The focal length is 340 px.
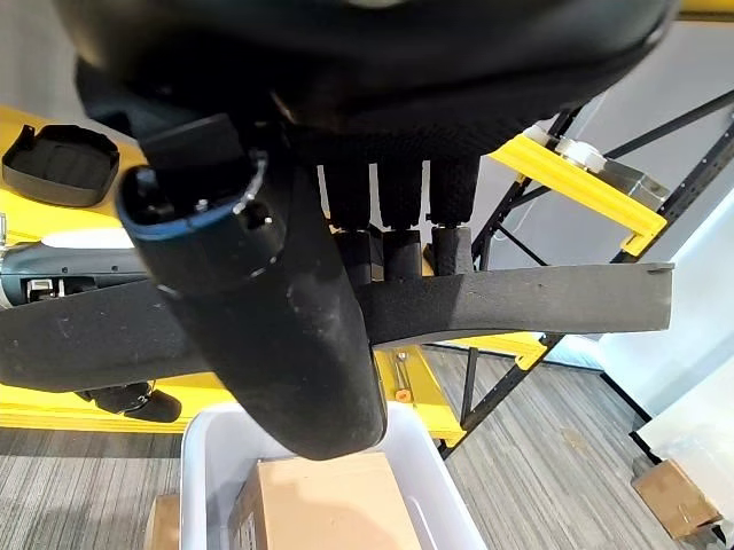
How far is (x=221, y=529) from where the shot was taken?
54.1 centimetres

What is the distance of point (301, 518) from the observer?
53.2cm

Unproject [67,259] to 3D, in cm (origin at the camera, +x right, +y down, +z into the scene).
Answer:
(-20.0, -1.8, 23.3)

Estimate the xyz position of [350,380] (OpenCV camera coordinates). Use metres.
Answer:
(-0.004, 0.024, 0.087)

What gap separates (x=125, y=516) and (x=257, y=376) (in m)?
0.95

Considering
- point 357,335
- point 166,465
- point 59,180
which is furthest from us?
point 166,465

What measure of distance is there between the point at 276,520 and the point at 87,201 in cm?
57.8

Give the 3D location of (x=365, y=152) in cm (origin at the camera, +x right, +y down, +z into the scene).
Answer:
(0.0, -2.8, 7.4)

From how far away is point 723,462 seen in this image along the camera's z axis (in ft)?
4.36

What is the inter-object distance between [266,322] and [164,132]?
3.6 centimetres

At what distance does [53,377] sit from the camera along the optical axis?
107 millimetres

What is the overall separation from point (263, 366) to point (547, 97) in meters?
0.07

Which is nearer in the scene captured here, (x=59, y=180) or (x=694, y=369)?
(x=59, y=180)

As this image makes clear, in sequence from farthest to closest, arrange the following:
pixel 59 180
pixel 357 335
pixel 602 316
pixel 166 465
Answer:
pixel 166 465, pixel 59 180, pixel 602 316, pixel 357 335

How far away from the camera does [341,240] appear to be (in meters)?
0.12

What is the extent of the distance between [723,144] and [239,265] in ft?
3.12

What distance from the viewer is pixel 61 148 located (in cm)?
64.1

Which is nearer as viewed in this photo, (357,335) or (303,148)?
(303,148)

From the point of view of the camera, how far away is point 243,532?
517 mm

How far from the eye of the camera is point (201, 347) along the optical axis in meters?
0.07

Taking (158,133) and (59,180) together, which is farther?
(59,180)

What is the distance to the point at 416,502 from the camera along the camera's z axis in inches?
24.48

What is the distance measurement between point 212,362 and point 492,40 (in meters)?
0.08
